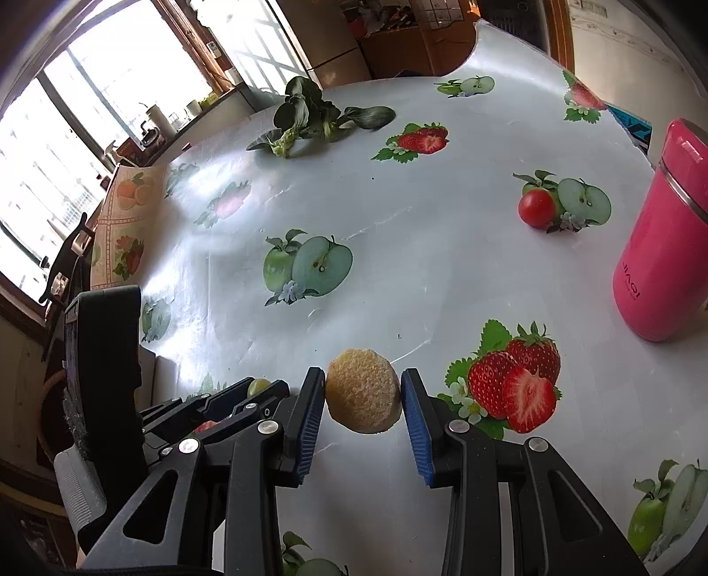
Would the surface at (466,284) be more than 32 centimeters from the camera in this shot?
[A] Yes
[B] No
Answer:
B
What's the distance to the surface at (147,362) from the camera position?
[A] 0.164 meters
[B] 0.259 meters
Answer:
B
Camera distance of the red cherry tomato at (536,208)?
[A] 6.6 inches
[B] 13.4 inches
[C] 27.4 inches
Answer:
A
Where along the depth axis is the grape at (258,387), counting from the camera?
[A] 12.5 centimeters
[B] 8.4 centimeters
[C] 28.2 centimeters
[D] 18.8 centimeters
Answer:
D
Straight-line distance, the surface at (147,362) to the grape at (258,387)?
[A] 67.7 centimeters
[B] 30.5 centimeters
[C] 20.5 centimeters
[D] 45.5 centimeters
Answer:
C
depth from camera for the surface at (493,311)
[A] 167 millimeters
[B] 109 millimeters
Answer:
A
